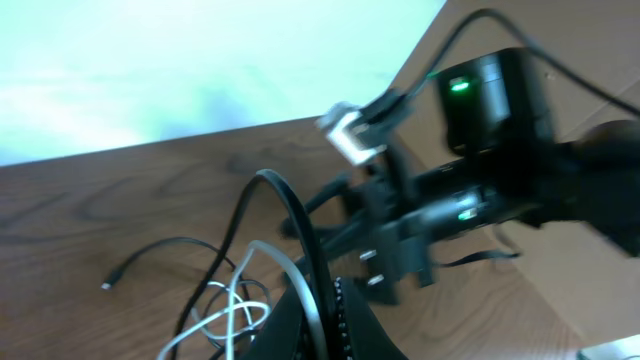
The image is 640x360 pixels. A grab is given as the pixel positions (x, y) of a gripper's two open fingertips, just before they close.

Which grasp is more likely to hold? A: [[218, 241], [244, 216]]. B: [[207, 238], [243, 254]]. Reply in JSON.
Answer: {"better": "B", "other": "finger_hits_object"}

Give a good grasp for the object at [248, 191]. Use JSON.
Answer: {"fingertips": [[217, 236], [235, 246]]}

